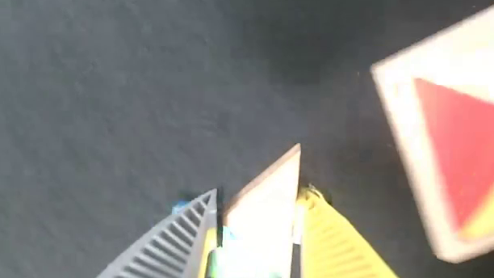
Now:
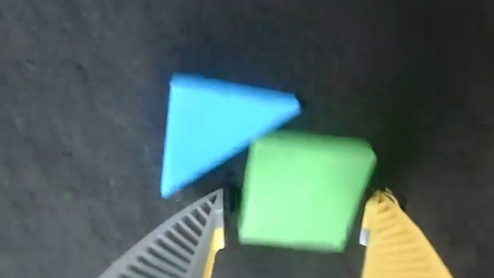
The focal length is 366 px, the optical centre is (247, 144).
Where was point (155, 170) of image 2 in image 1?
hidden
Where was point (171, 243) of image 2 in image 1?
on the gripper
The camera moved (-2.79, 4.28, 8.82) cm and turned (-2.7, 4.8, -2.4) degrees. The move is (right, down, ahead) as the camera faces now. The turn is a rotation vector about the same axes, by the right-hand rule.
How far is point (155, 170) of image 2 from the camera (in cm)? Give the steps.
Same point in image 1: hidden, so can't triangulate
Depth ~ 10.8 cm
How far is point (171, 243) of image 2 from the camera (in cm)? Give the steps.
Same point in image 1: it moves with the camera, so can't triangulate
Depth ~ 9.6 cm
